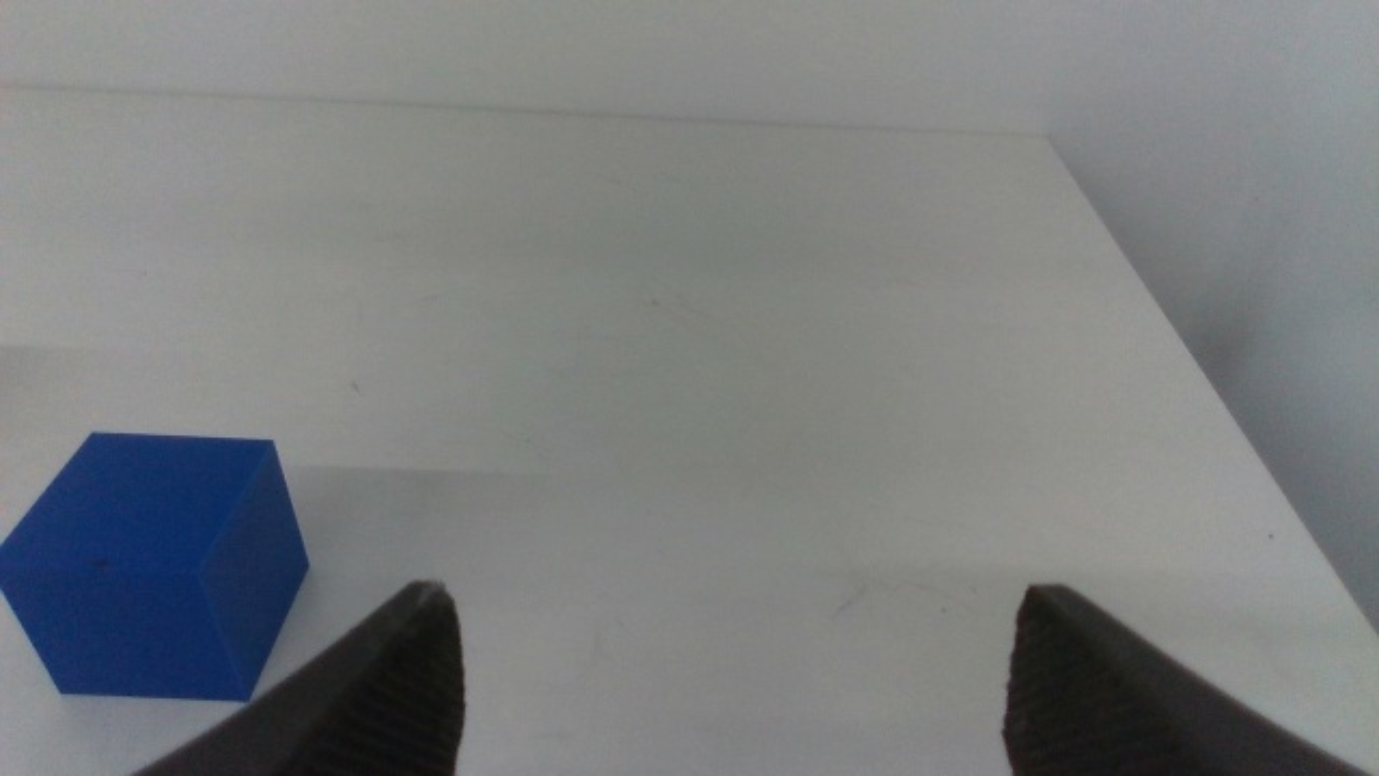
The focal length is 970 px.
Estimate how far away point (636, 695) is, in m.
0.272
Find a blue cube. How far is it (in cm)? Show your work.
Location: (151, 552)
Edge pixels: (148, 694), (159, 436)
Size in pixels = √((159 − 148)² + (694 − 436)²) = 258 px
Real size ≈ 7.0 cm
Depth = focal length × real size ÷ size in pixels = 970 × 7.0 ÷ 258 = 26.3 cm
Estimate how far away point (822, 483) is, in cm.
34.8
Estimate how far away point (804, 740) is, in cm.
26.3
